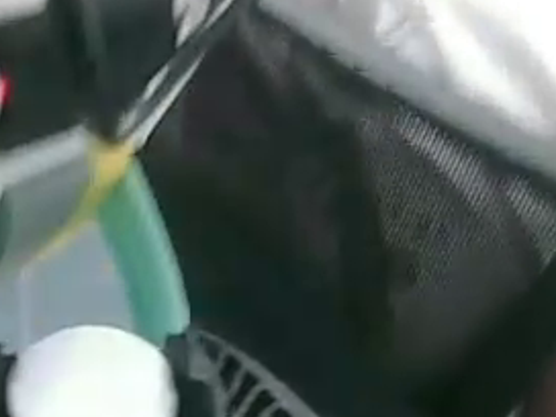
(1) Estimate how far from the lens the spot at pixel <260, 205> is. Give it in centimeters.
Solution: about 62.7 cm
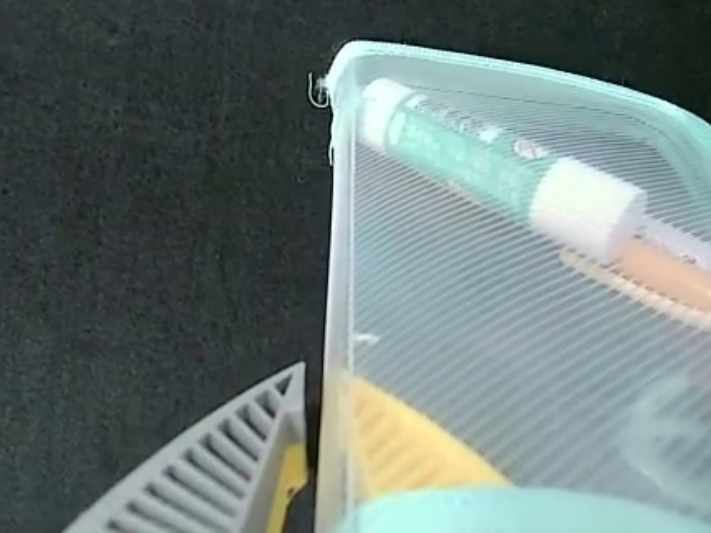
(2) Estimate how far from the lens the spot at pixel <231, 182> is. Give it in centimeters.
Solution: about 24.3 cm
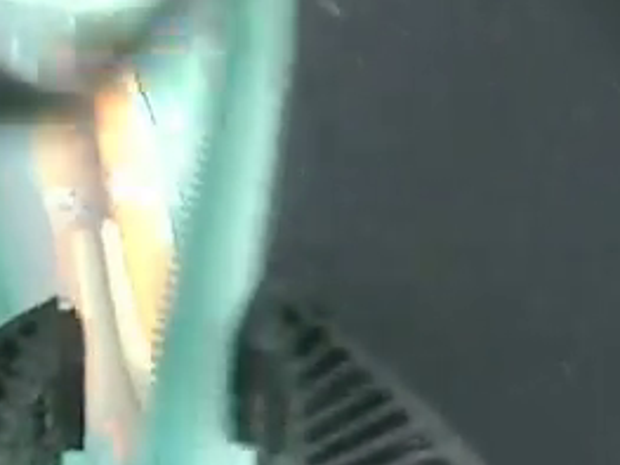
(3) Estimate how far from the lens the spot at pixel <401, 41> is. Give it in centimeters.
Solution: about 39.3 cm
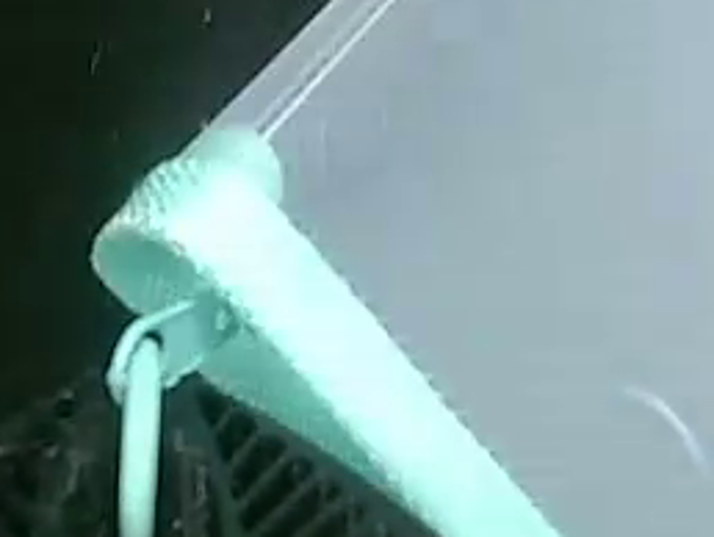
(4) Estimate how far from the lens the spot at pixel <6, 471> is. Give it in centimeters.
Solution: about 11.4 cm
